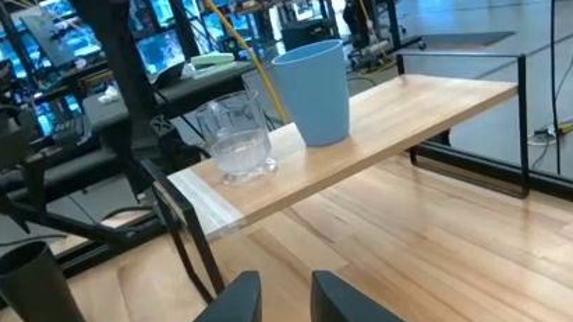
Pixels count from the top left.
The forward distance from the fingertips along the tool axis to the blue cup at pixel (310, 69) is 401 mm.
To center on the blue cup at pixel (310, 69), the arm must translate right.
